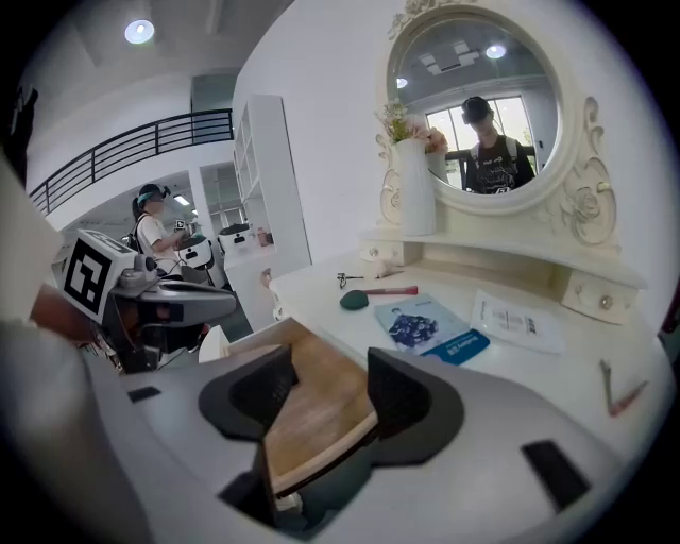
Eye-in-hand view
Q1. the depth at point (466, 351)? Tell me briefly.
A1. Roughly 15.1 cm from the viewpoint.

Q2. Please tell me the depth of point (400, 402) as seen from the camera. Tell me briefly.
A2. Somewhere near 6.2 cm.

Q3. depth of point (205, 214)
Tell me briefly.
A3. Roughly 230.7 cm from the viewpoint.

Q4. how far away is point (277, 242) from the camera in this shot
Tell me briefly.
A4. It's roughly 104.8 cm from the lens.

